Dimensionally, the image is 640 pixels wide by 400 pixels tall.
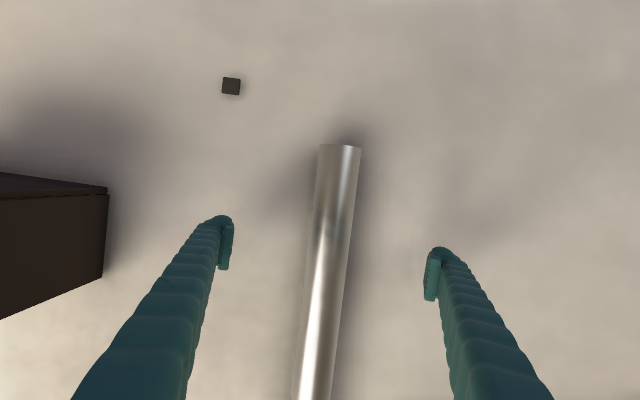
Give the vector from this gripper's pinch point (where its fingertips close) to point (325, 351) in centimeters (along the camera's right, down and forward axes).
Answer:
(-0.3, 10.1, 0.3)

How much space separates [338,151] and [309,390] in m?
0.245

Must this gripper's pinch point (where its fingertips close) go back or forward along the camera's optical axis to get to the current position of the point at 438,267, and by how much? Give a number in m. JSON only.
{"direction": "back", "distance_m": 0.046}

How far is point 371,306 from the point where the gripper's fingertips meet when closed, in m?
0.094

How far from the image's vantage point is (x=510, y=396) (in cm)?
8.6

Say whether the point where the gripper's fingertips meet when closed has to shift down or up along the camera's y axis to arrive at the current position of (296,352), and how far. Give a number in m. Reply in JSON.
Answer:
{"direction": "down", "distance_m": 0.109}

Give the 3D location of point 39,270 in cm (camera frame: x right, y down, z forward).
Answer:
(-25.5, 6.4, 26.7)

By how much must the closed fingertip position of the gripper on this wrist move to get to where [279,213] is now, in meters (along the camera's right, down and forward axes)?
(-0.055, -0.039, 0.038)

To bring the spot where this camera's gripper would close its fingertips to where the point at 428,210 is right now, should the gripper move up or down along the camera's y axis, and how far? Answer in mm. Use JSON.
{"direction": "up", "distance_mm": 42}

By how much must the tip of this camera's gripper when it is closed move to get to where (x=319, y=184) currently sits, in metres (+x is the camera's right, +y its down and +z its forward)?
(-0.009, -0.070, -0.002)

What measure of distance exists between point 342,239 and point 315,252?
0.099 feet

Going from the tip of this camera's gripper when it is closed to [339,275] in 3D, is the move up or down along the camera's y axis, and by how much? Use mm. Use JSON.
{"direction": "down", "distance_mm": 23}

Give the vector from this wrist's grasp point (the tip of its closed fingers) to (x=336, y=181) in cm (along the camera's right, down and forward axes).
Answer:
(0.8, -7.2, -1.0)

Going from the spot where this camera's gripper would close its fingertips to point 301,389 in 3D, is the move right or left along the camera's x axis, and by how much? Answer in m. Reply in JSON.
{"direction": "left", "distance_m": 0.028}

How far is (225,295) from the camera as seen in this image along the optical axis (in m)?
0.344

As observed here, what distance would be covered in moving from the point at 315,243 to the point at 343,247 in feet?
0.094

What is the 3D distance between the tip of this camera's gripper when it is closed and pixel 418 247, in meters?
0.108

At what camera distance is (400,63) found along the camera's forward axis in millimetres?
321

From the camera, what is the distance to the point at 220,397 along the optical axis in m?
0.352

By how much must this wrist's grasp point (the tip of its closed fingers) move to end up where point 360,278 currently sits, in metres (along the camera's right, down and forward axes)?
(0.038, 0.036, 0.039)
